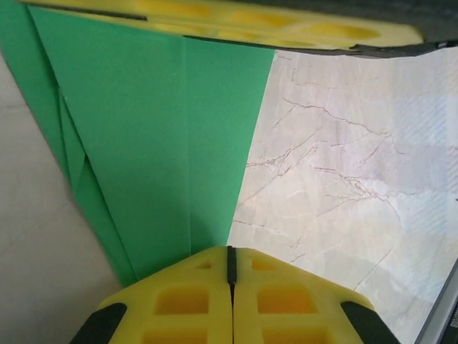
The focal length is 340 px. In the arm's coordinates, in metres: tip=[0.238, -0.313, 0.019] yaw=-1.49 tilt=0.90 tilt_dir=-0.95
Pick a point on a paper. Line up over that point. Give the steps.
Paper: pixel (166, 148)
Spot straight below the gripper: (216, 261)
Offset right in the picture ≈ -0.018 m
Offset up in the picture ≈ 0.034 m
Picture right, in the arm's axes = (cos(yaw), sin(yaw)) = (cos(-1.49), sin(-1.49)) = (0.081, -0.997)
Picture up, in the arm's axes = (-sin(yaw), cos(yaw)) = (0.997, 0.081)
Move = offset right × picture right + offset up × picture up = -0.018 × (0.081, -0.997) + 0.034 × (0.997, 0.081) = (0.032, 0.021) m
Target = tip + move = (0.238, -0.313) + (0.032, 0.021) = (0.270, -0.292) m
Length of the move = √(0.032² + 0.021²) = 0.038 m
Lined up before the move (within 0.02 m)? 0.038 ≥ 0.02, so no
